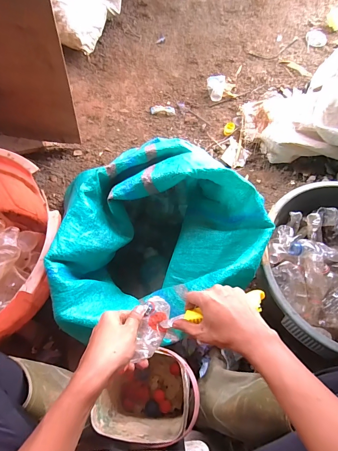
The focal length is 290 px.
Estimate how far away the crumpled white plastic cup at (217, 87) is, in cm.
120.3
